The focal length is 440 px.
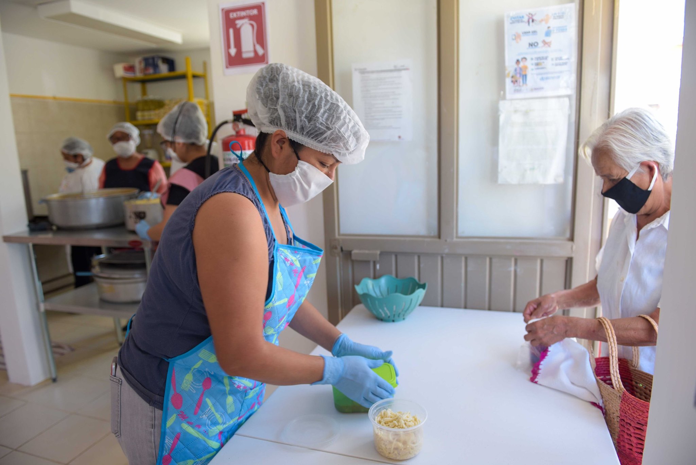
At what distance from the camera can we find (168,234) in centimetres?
98

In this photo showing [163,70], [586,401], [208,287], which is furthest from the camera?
[163,70]

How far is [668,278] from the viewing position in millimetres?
531

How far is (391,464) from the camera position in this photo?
905mm

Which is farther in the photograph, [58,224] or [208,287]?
[58,224]

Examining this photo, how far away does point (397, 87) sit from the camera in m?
1.81

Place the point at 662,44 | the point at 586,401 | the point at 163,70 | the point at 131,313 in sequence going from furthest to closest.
the point at 163,70 → the point at 131,313 → the point at 662,44 → the point at 586,401

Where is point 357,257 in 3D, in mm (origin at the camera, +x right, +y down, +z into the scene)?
(43, 109, 1945)

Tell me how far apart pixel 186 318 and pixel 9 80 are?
495 cm

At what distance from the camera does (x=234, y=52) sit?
192 cm

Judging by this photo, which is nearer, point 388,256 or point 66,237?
point 388,256

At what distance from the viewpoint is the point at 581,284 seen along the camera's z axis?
66.8 inches

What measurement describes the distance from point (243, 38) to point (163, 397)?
1486mm

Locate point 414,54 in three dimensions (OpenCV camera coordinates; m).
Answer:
(0.27, -0.72, 1.78)

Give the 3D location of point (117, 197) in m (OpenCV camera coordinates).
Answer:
(-1.45, -0.22, 2.79)

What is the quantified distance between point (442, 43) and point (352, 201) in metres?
0.74

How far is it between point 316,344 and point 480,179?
1.12 metres

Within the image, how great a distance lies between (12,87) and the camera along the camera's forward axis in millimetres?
4461

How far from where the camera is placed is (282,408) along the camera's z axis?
3.72ft

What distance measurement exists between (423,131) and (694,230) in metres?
1.40

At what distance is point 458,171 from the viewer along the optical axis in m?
1.81

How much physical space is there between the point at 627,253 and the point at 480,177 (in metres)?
0.62

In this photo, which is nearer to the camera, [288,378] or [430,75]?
[288,378]
